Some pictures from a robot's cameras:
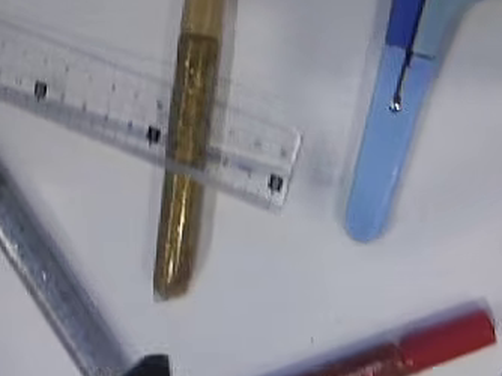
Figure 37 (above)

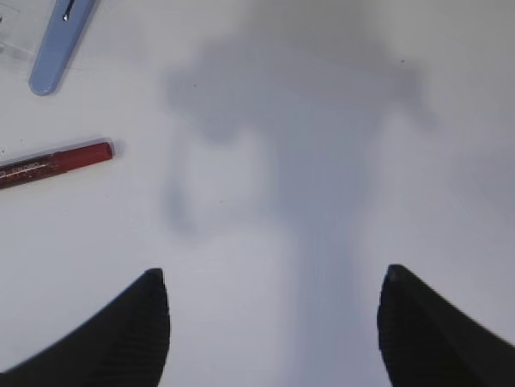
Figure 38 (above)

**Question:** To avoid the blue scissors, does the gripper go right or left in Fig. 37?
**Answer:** left

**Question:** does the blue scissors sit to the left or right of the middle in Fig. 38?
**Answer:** left

